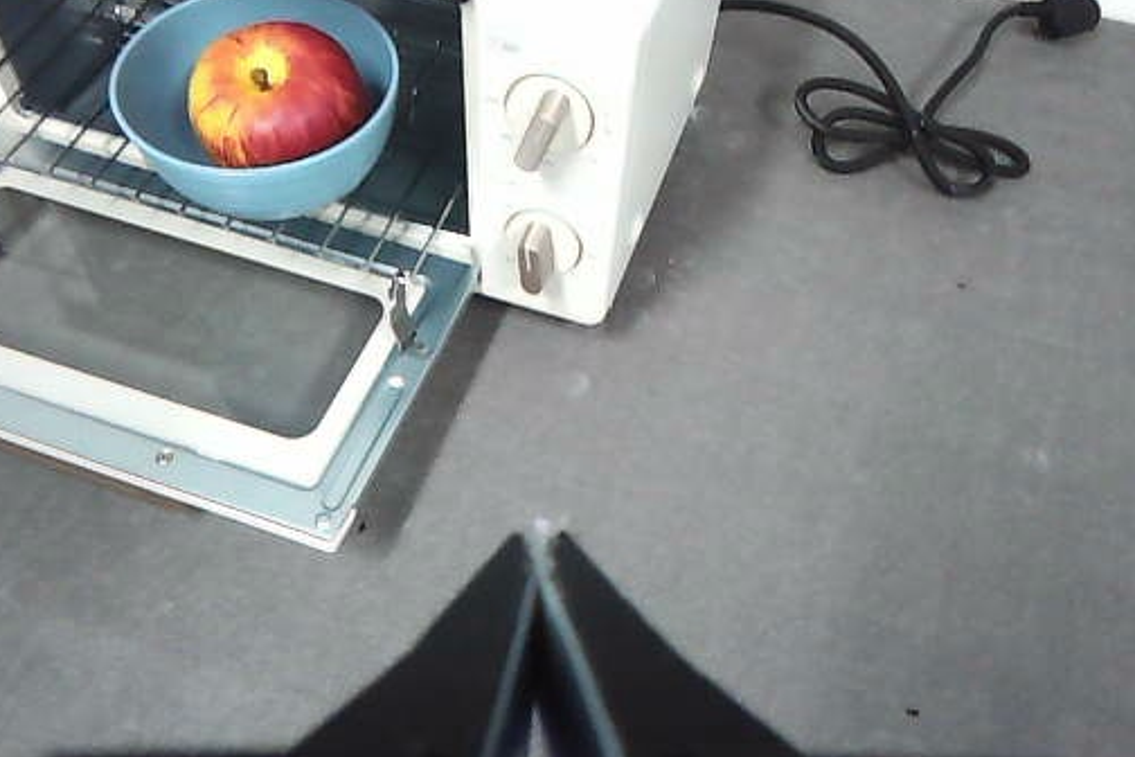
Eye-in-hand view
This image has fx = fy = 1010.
**Question:** After rotating the image 180 degrees, would the apple @ x=278, y=88 be shown lower than the oven @ x=221, y=363?
a: yes b: no
**Answer:** a

**Question:** If the bowl @ x=152, y=70 rested centered on top of the apple @ x=278, y=88, would it hide the apple @ x=278, y=88 from a camera looking straight down?
a: no b: yes
**Answer:** b

**Question:** Shooting from very close at one fixed distance, which of the bowl @ x=152, y=70 or the apple @ x=278, y=88 would need fewer photos stitched together to cover all of it?
a: the apple b: the bowl
**Answer:** a

**Question:** Rotating the image by a full turn, which half holds the apple @ x=278, y=88, left or right?
a: right b: left
**Answer:** b

